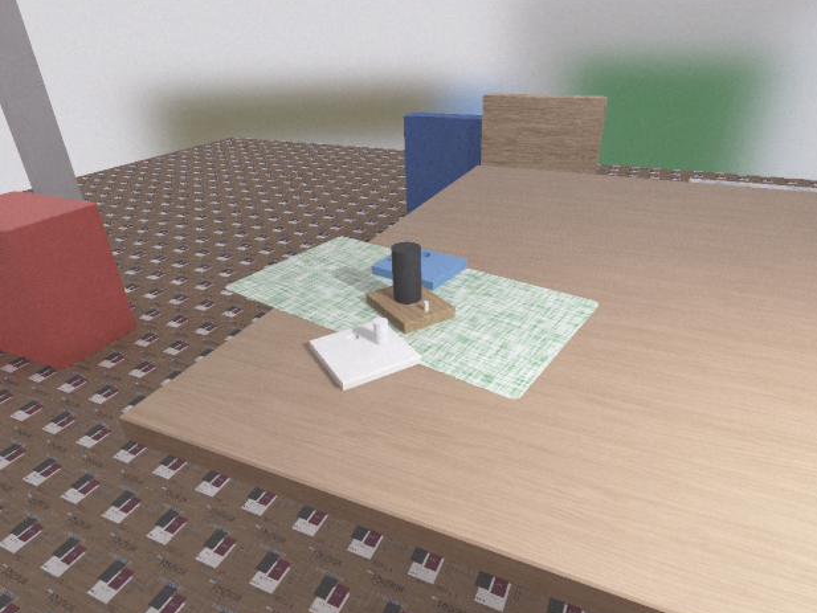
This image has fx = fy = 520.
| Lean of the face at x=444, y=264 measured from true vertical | 89° |
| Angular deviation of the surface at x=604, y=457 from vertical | 90° |
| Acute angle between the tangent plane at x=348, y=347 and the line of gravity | 88° |
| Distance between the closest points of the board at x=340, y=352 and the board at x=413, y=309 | 0.5 inches |
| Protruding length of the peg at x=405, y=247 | 2.7 inches |
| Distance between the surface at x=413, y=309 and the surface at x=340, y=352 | 4.6 inches |
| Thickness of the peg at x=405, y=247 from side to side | 1.4 inches |
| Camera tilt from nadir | 62° |
